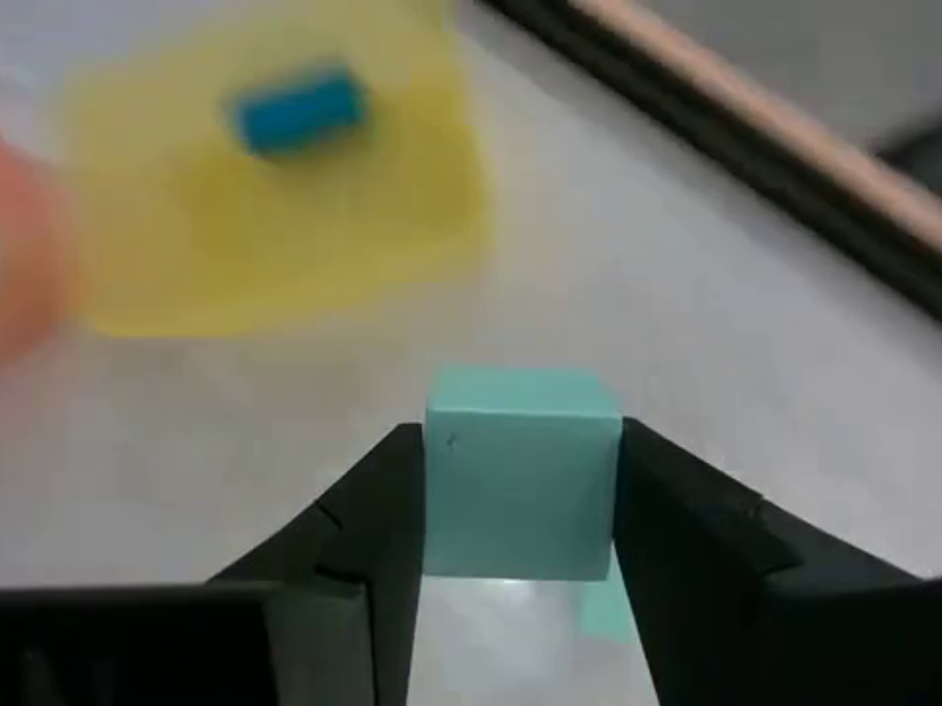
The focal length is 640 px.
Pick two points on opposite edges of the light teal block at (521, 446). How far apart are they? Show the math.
True size ≈ 3.6 cm
Endpoints: (518, 579), (523, 370)
Apparent size = √((523 - 518)² + (579 - 370)²) = 209 px
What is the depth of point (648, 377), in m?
0.292
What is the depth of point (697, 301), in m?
0.292
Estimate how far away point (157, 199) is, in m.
0.335
